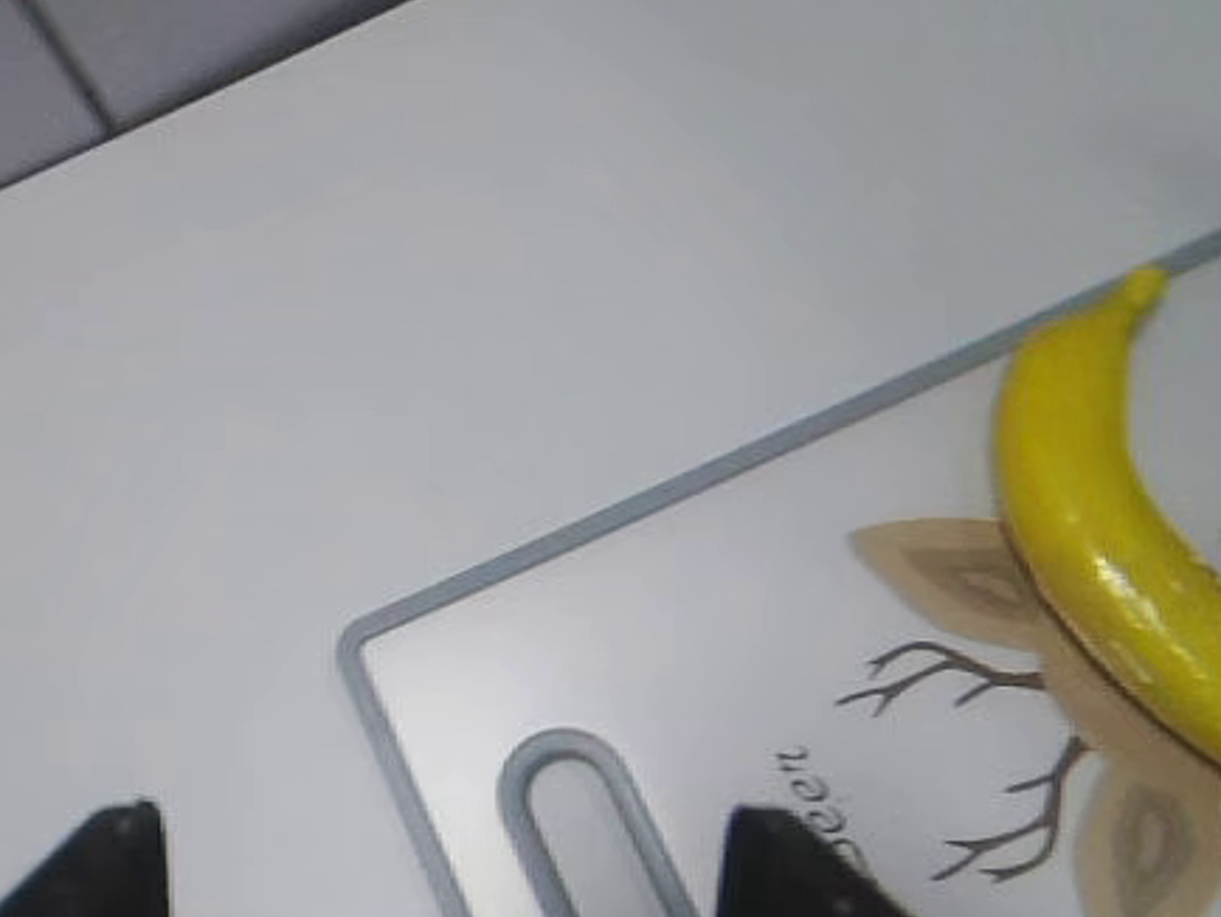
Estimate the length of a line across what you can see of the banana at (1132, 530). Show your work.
Real span ≈ 12.8 cm
Endpoints: (1057, 322), (1217, 761)
Apparent span = sqrt((1217 - 1057)^2 + (761 - 322)^2) = 467 px
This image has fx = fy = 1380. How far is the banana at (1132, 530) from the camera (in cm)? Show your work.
Distance from the camera = focal length * real span / apparent span = 1380 * 12.8 / 467 = 37.8 cm
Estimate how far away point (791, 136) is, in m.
0.46
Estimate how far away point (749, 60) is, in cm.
47.4
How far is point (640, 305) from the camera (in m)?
0.46
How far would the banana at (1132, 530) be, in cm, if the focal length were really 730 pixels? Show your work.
Distance from the camera = focal length * real span / apparent span = 730 * 12.8 / 467 = 20.0 cm
